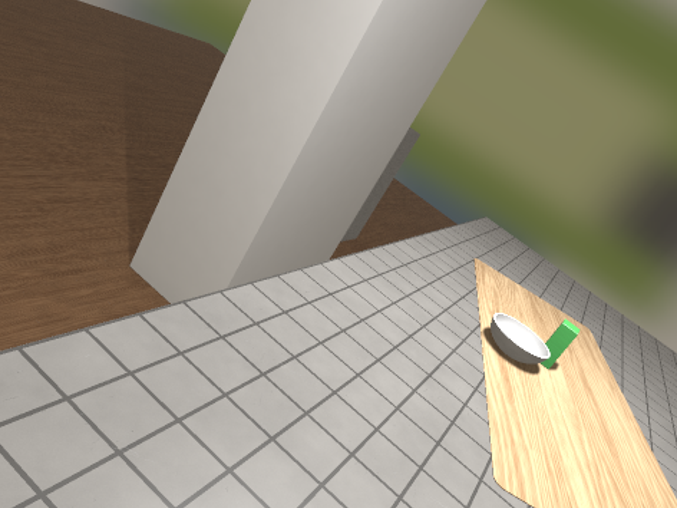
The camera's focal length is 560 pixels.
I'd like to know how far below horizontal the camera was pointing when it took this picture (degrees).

around 21 deg

